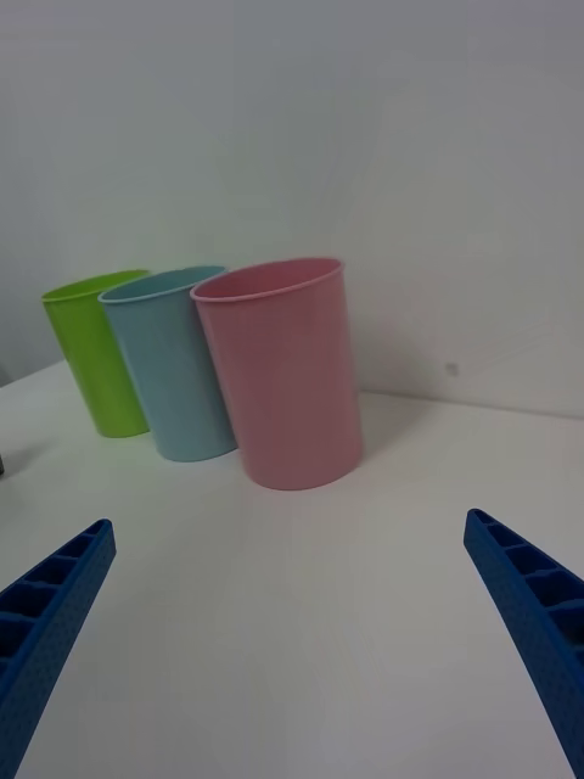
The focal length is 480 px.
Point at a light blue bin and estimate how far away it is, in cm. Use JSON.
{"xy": [170, 363], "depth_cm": 54.5}
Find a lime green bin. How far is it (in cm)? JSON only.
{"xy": [96, 351], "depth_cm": 64.9}
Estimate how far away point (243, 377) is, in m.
0.464
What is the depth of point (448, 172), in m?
0.473
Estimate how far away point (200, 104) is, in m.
0.601
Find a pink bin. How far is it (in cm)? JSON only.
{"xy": [286, 371], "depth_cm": 44.9}
